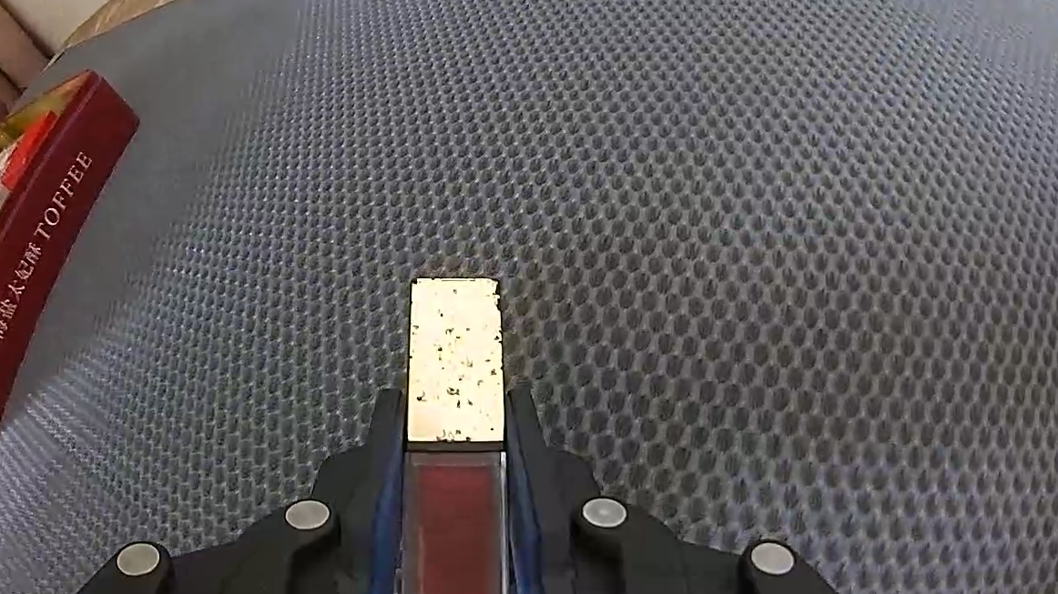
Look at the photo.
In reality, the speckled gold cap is 1.9 cm wide.
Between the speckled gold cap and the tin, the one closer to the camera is the speckled gold cap.
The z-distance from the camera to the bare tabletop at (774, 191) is 14.3 cm.
